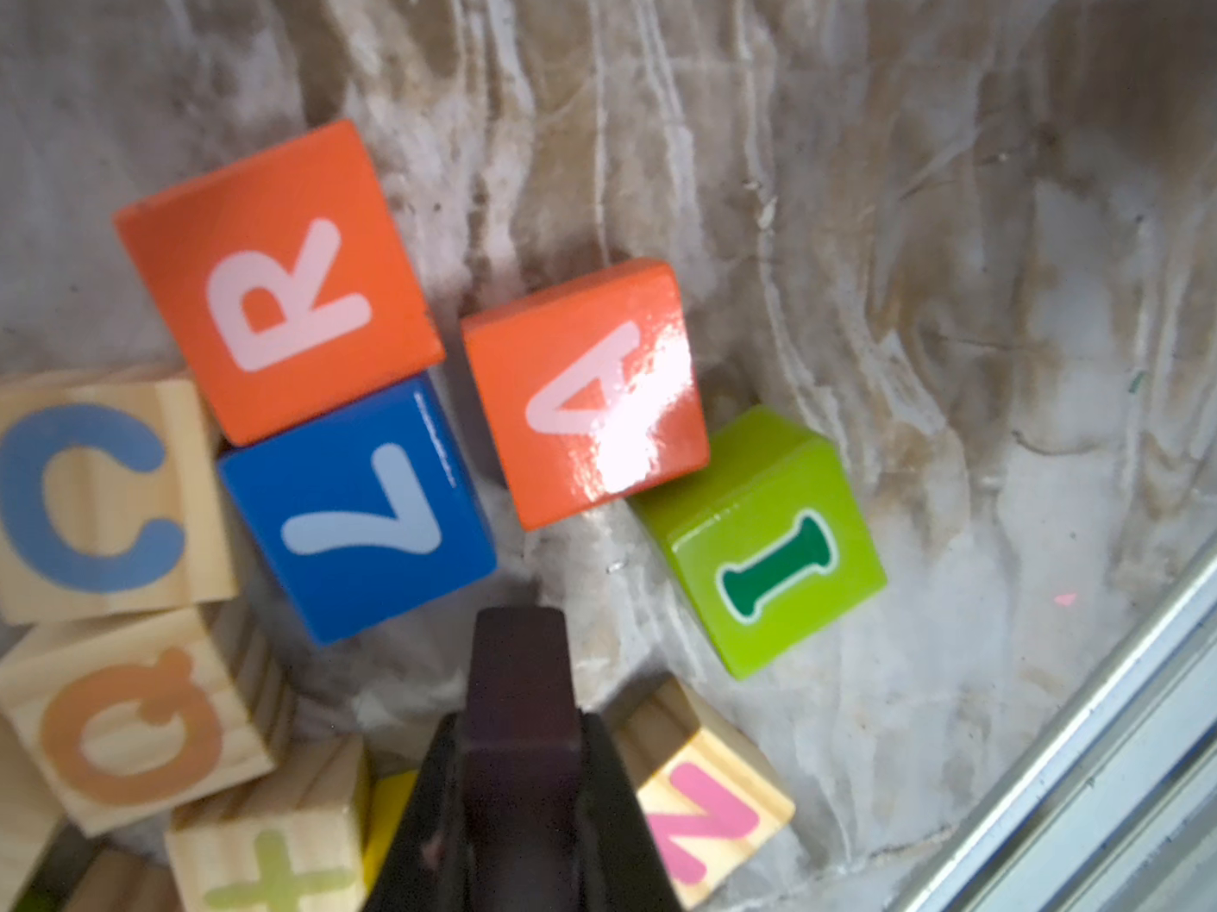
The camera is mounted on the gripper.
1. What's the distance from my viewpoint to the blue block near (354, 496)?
8.0 cm
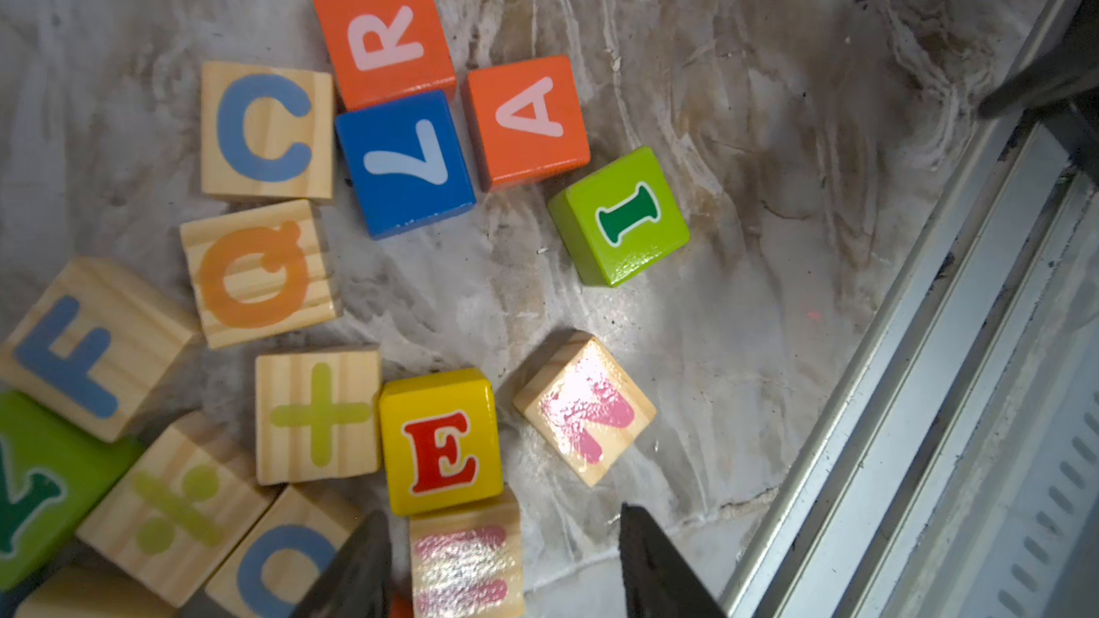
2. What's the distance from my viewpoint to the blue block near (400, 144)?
11.7 cm
